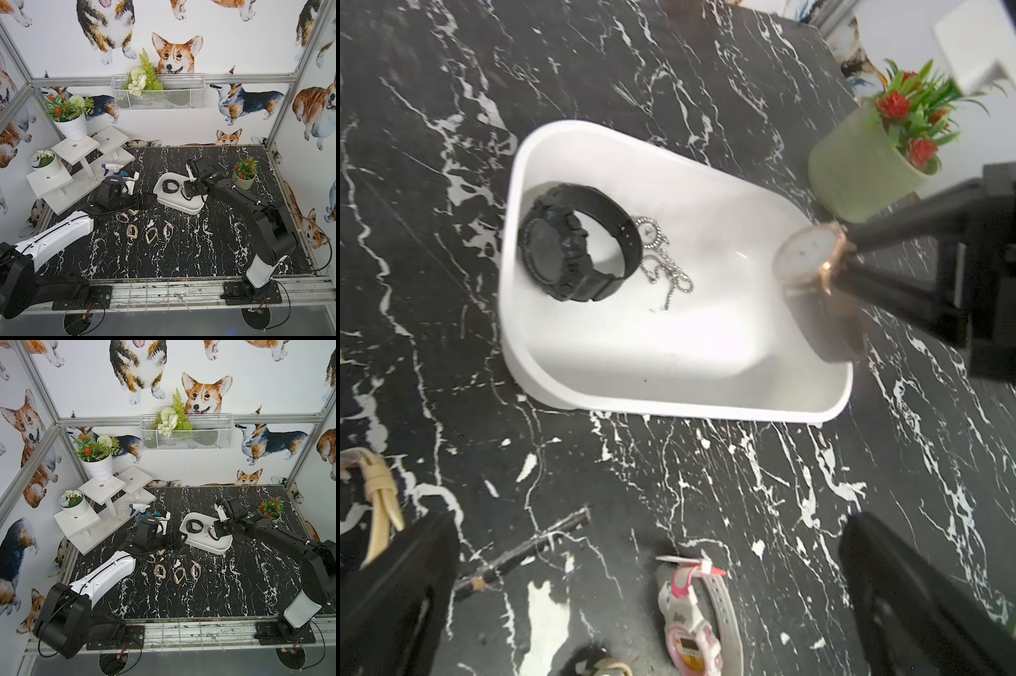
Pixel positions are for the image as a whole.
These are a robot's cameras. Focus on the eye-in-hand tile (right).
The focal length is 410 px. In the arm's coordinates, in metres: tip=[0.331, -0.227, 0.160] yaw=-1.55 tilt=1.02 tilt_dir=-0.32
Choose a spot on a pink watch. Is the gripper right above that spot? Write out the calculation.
Pink watch: pixel (688, 616)
Spot straight below the gripper: (519, 526)
Offset right in the image ≈ 0.089 m
Offset up in the image ≈ -0.041 m
Image right, in the arm's axes = (cos(yaw), sin(yaw)) = (cos(-1.55), sin(-1.55)) = (0.021, -1.000)
Image up, in the arm's axes = (-sin(yaw), cos(yaw)) = (1.000, 0.021)
Move = offset right * image right + offset up * image up = 0.089 * (0.021, -1.000) + (-0.041) * (1.000, 0.021) = (-0.039, -0.090) m
Target = tip + move = (0.331, -0.227) + (-0.039, -0.090) = (0.292, -0.317) m
Length of the move = sqrt((-0.039)^2 + (-0.090)^2) = 0.098 m
Lined up (within 0.02 m)? 0.098 >= 0.02, so no
